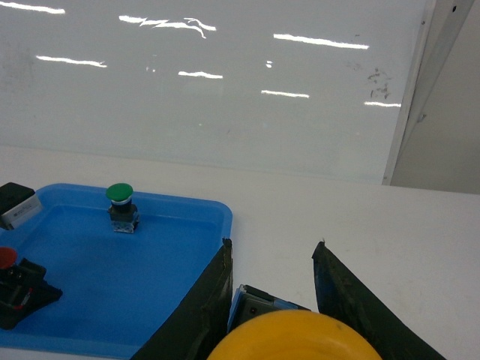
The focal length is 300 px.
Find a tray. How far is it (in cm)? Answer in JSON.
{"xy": [122, 281], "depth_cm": 40.5}
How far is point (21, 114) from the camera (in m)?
0.639
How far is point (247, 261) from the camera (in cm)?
45.6
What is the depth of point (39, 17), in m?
0.571
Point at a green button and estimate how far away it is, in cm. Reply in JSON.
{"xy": [118, 191], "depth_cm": 43.7}
